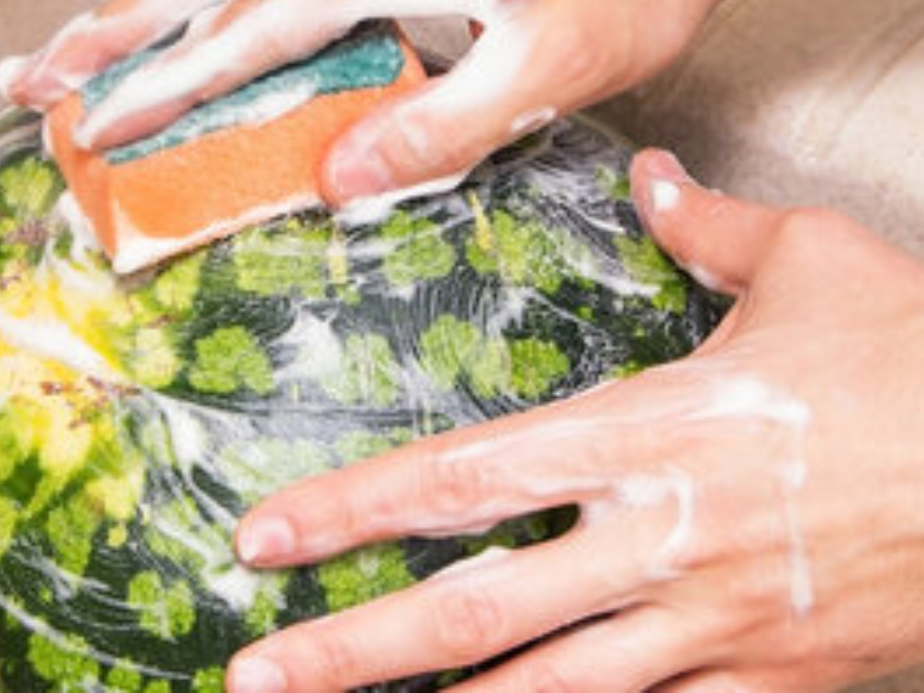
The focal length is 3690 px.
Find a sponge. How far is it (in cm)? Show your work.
Location: (225, 148)
Endpoints: (82, 208), (421, 64)
Size in pixels = √((421 - 82)² + (208 - 64)²) = 368 px
Actual size ≈ 9.4 cm
Depth = focal length · actual size / size in pixels = 3690 · 9.4 / 368 = 94.3 cm
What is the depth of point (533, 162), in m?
0.982
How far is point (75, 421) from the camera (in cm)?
92.2
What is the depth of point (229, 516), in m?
0.913
